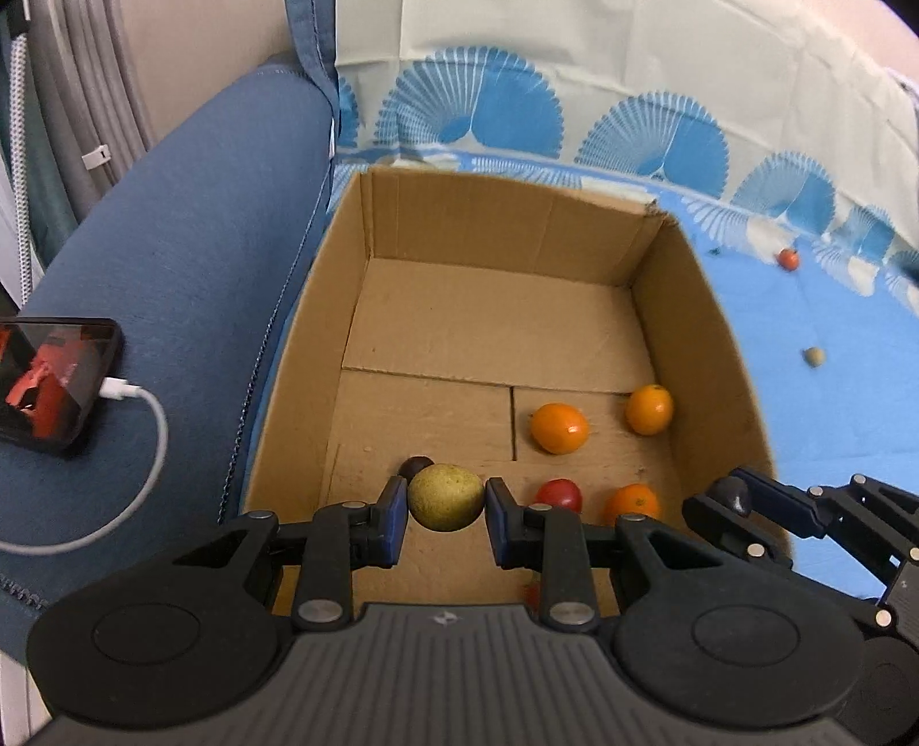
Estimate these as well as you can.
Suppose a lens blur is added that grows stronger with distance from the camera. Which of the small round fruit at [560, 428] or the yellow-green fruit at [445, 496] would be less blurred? the yellow-green fruit
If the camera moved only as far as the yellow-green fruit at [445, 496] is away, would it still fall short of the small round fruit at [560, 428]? yes
